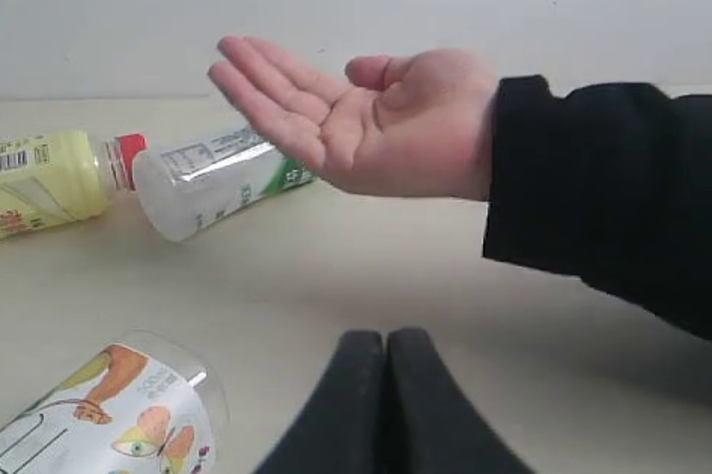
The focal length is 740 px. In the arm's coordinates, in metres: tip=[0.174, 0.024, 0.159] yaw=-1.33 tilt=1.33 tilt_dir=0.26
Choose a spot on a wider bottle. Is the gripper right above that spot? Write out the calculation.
Wider bottle: pixel (63, 470)
Where the gripper would land: below the picture
Gap right in the picture ≈ -0.122 m
Gap up in the picture ≈ 0.087 m
Picture right, in the arm's axes = (cos(yaw), sin(yaw)) = (cos(-1.33), sin(-1.33)) = (0.238, -0.971)
Picture up, in the arm's axes = (-sin(yaw), cos(yaw)) = (0.971, 0.238)
Move = gap right * picture right + gap up * picture up = -0.122 * (0.238, -0.971) + 0.087 * (0.971, 0.238) = (0.055, 0.139) m
Target = tip + move = (0.174, 0.024) + (0.055, 0.139) = (0.229, 0.163) m
Length of the move = sqrt(0.055^2 + 0.139^2) = 0.149 m
Lined up (within 0.02 m)? 0.149 >= 0.02, so no
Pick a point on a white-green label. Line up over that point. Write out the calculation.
White-green label: pixel (214, 181)
Where the gripper would land: below the picture
Gap right in the picture ≈ -0.113 m
Gap up in the picture ≈ 0.322 m
Picture right, in the arm's axes = (cos(yaw), sin(yaw)) = (cos(-1.33), sin(-1.33)) = (0.238, -0.971)
Picture up, in the arm's axes = (-sin(yaw), cos(yaw)) = (0.971, 0.238)
Move = gap right * picture right + gap up * picture up = -0.113 * (0.238, -0.971) + 0.322 * (0.971, 0.238) = (0.286, 0.186) m
Target = tip + move = (0.174, 0.024) + (0.286, 0.186) = (0.460, 0.210) m
Length of the move = sqrt(0.286^2 + 0.186^2) = 0.341 m
Lined up to begin with (within 0.02 m)? 0.341 >= 0.02, so no
